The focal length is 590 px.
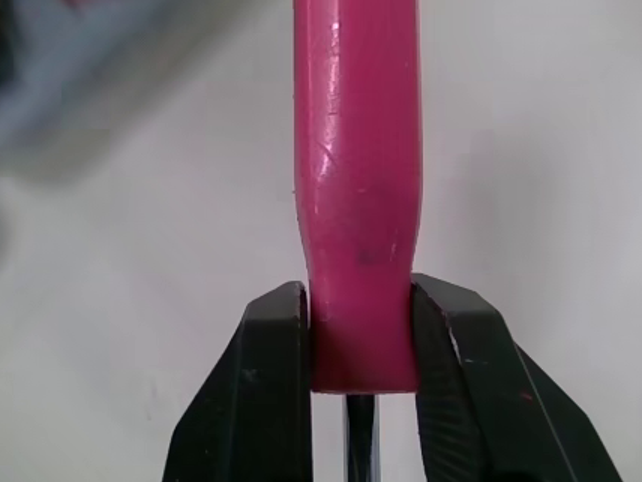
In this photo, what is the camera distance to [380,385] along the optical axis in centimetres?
8.8

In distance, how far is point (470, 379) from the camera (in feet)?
0.222

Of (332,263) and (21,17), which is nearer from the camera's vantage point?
(332,263)

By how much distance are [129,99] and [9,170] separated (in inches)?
1.57

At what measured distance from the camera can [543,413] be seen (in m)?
0.065

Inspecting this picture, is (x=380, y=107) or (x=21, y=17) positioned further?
(x=21, y=17)

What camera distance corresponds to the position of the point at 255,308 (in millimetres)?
87

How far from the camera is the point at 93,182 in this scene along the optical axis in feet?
0.543

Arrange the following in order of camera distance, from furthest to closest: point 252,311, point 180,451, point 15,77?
point 15,77
point 252,311
point 180,451

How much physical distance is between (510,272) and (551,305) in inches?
0.56

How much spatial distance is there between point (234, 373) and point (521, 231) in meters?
0.119

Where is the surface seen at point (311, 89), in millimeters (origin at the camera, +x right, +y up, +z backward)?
(-2, 24, -93)

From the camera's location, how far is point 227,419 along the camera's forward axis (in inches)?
2.59

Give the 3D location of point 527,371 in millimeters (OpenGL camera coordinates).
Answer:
(24, -15, -70)

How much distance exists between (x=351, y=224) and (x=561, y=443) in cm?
4.2

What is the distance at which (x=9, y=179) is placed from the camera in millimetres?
164

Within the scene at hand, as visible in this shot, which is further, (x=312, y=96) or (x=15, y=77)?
(x=15, y=77)

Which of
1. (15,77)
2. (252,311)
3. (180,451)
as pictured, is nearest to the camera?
(180,451)

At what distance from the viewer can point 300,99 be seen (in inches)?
3.75

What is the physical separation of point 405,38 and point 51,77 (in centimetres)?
11.3

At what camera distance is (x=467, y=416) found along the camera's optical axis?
64 millimetres

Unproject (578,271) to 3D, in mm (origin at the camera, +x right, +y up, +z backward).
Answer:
(73, -8, -167)

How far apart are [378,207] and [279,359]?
0.029 m
